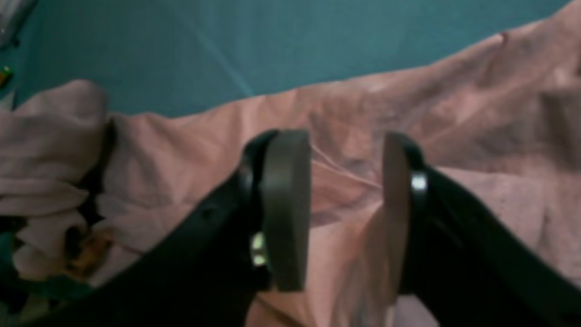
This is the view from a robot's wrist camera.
I'd like the distance from the camera to the surface at (133, 24).

40.1 cm

I'd like the distance from the camera to the surface at (405, 23).

20.4 cm

I'd like the distance from the camera to the surface at (241, 36).

29.0 cm

